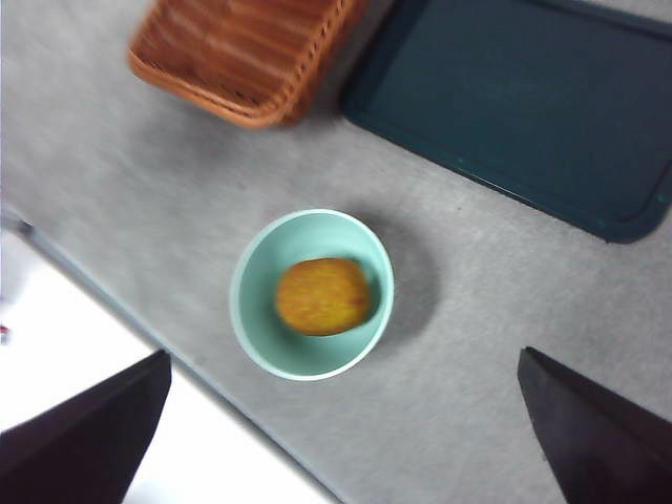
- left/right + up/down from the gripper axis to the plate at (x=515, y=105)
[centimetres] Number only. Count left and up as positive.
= -13.1, 4.4
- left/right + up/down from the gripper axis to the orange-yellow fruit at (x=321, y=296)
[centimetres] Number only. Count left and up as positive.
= 1.7, -8.1
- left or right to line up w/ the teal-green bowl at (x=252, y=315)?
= left
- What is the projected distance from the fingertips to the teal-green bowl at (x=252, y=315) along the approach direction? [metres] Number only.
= 0.197
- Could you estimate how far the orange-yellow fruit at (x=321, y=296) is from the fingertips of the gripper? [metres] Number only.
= 0.214
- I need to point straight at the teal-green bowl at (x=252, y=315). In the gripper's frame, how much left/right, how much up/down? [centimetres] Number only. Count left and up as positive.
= 6.7, -9.5
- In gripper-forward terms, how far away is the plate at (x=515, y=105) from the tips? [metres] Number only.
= 0.279
